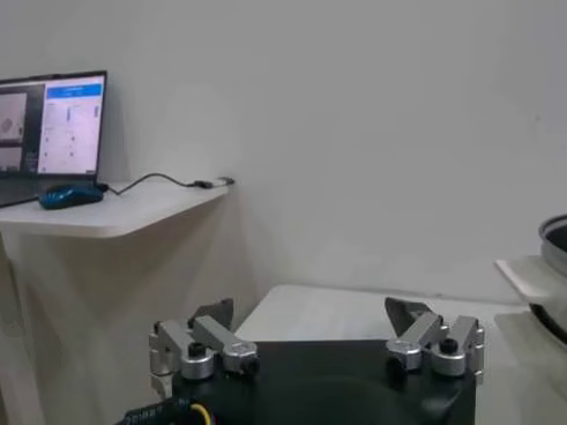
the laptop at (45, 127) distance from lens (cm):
86.6
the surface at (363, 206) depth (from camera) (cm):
71.8
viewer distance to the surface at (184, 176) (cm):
83.7
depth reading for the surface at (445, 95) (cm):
63.2
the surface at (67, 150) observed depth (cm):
83.7
